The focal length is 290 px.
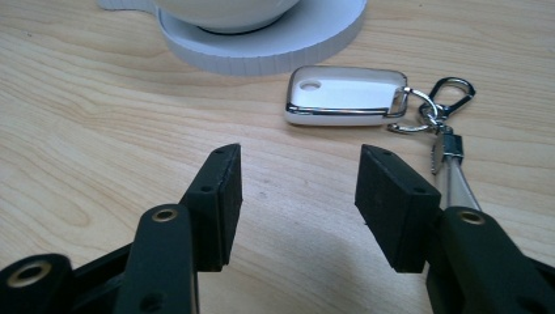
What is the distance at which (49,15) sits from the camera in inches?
10.54

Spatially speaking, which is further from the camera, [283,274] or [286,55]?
[286,55]

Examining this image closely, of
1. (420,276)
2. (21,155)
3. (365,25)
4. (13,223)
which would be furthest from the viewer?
(365,25)

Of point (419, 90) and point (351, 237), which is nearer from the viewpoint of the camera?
point (351, 237)

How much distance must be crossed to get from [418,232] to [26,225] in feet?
0.576

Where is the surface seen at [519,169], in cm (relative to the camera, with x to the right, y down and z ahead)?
(12.0, 0.6, 14.0)

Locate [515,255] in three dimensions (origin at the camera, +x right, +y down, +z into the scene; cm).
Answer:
(4.7, 1.9, 5.5)

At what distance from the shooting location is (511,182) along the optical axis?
13.6 cm

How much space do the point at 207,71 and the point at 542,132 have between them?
20.3 centimetres

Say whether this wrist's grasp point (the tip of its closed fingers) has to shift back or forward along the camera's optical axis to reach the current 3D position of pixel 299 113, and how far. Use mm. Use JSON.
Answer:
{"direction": "forward", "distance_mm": 41}

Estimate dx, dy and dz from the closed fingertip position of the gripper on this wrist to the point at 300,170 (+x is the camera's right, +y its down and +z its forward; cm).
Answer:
(0.3, 0.1, 3.6)

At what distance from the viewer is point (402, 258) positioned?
76mm

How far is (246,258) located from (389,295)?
0.197ft

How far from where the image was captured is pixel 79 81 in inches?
8.06

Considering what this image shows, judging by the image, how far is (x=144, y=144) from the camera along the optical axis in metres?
0.166

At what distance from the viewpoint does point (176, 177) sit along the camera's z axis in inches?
5.96

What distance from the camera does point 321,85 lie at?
163 millimetres

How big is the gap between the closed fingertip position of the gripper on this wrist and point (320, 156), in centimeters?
4.3

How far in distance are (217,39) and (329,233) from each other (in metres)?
0.151

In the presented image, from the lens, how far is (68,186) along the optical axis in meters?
0.153

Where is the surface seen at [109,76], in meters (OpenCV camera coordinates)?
(-0.122, -0.059, 0.206)

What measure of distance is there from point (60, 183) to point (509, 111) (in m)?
0.254

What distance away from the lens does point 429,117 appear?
0.152 meters

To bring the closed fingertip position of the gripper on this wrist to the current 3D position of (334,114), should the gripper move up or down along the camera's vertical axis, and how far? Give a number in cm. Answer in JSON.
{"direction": "up", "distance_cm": 2.9}

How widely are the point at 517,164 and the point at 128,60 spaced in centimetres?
25.6

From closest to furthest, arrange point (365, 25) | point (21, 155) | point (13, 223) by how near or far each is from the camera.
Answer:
point (13, 223) → point (21, 155) → point (365, 25)
